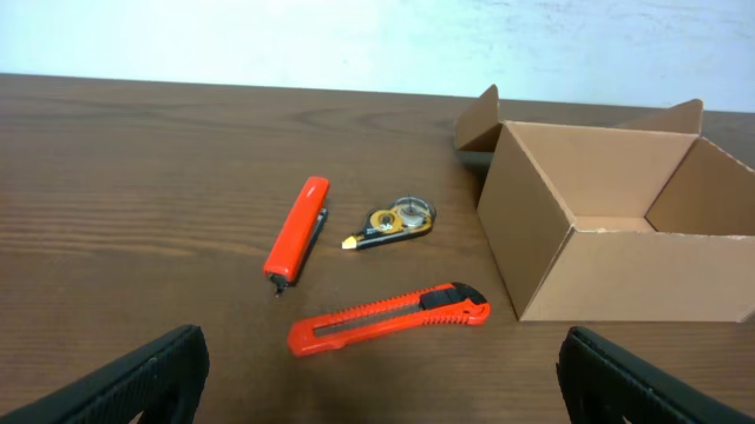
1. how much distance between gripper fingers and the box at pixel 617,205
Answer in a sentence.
Measured at the fingertips, my distance to the box at pixel 617,205 is 15.3 in.
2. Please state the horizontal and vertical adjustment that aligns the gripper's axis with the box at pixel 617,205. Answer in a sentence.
To line the gripper up with the box at pixel 617,205 in its own frame, it should move 9.6 in to the right and 3.7 in down.
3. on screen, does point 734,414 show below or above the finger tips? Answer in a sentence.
In the frame, point 734,414 is below the finger tips.
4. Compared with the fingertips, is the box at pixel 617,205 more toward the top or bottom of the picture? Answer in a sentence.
The box at pixel 617,205 is nearer the top of the picture than the fingertips.
